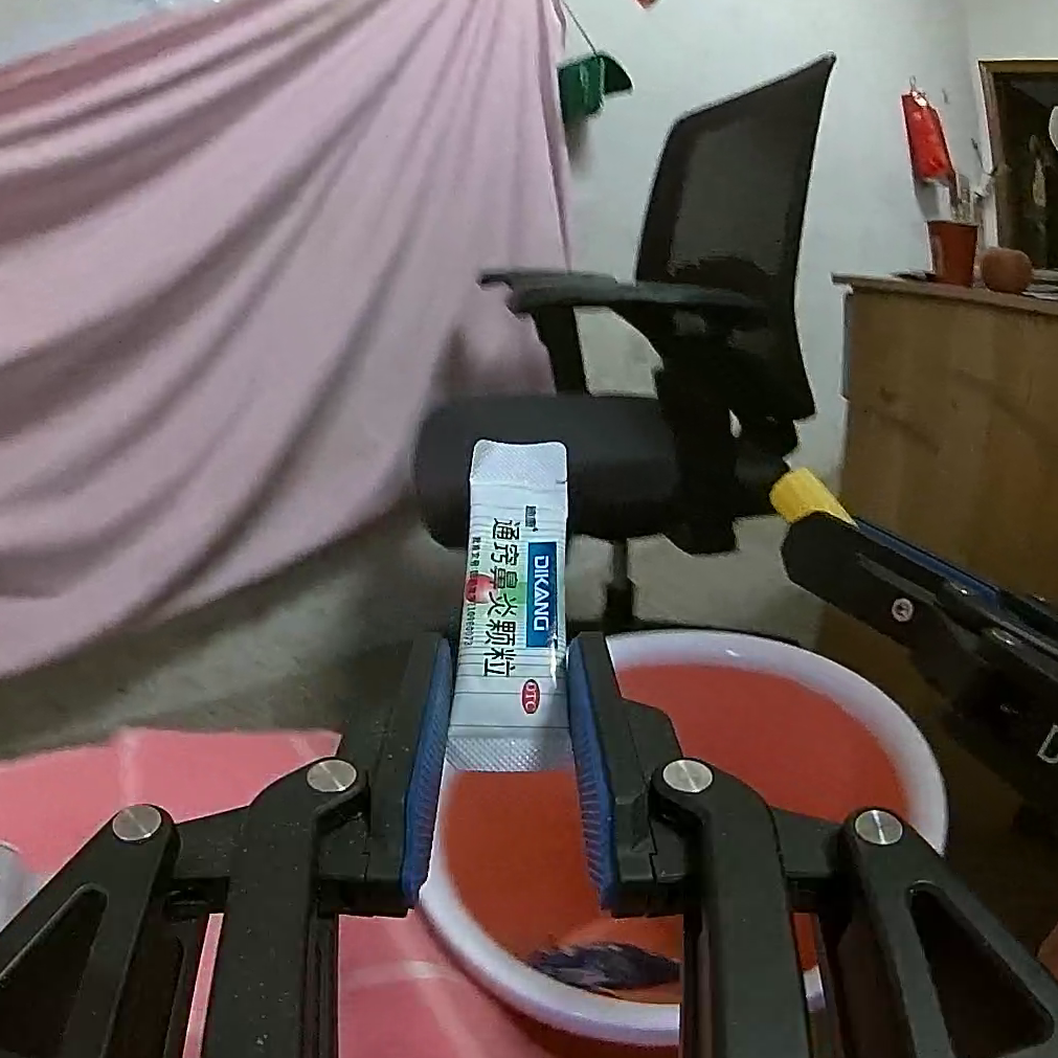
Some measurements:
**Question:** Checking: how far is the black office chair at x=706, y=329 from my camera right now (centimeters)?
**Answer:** Approximately 53.2cm.

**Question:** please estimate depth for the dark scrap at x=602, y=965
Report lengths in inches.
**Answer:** The depth is 15.9in.

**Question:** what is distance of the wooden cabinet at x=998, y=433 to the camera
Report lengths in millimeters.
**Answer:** I'd estimate 527mm.

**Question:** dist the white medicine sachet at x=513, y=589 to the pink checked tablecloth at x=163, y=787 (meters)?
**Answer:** Close to 0.268m.

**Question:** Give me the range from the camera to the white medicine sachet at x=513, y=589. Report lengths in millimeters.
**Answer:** Roughly 128mm.

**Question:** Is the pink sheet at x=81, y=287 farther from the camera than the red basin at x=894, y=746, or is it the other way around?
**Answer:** That would be the pink sheet.

